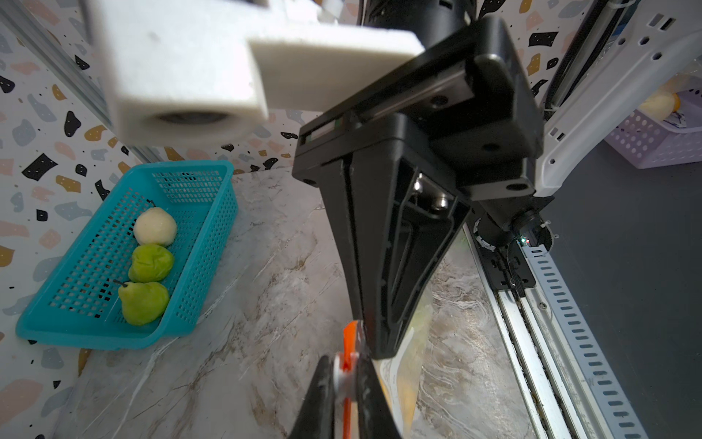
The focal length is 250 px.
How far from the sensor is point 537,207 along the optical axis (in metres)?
0.35

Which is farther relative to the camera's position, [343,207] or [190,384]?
[190,384]

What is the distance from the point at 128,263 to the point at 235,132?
0.65m

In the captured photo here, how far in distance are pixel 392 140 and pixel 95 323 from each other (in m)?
0.65

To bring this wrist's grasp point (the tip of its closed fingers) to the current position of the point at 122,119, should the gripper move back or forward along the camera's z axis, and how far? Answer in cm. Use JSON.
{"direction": "back", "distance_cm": 4.5}

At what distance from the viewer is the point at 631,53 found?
240 millimetres

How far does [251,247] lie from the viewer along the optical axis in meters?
0.53

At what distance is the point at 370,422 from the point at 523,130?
0.310 feet

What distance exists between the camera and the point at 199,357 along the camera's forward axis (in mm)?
425

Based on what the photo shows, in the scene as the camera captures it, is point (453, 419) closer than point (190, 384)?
Yes

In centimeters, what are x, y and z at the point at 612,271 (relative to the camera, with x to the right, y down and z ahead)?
(44.8, 6.7, 41.3)

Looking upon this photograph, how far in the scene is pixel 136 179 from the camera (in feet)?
1.80

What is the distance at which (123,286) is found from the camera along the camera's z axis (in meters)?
0.41

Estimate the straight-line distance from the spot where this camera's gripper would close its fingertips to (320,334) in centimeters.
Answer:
34.9

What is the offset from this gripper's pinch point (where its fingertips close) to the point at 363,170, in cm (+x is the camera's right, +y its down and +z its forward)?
(0.6, -7.1, 0.1)

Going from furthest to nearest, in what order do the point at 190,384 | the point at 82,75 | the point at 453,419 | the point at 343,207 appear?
the point at 82,75
the point at 190,384
the point at 453,419
the point at 343,207

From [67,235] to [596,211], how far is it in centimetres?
101.0

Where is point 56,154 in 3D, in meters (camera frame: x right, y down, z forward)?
(-0.546, -0.131, 0.463)

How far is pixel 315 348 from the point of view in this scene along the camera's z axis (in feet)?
1.34

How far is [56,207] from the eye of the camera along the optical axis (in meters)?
0.45

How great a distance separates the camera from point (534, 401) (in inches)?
13.53

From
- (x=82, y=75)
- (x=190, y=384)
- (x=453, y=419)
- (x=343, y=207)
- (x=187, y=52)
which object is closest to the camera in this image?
(x=187, y=52)

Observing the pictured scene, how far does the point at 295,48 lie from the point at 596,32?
718 mm

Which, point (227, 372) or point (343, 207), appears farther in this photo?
point (227, 372)

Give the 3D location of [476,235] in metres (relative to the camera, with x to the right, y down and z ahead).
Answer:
(0.244, 0.013, 0.463)

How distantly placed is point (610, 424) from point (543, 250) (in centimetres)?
23.7

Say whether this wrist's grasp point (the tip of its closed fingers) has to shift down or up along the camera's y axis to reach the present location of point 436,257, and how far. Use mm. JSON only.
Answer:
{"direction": "up", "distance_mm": 37}
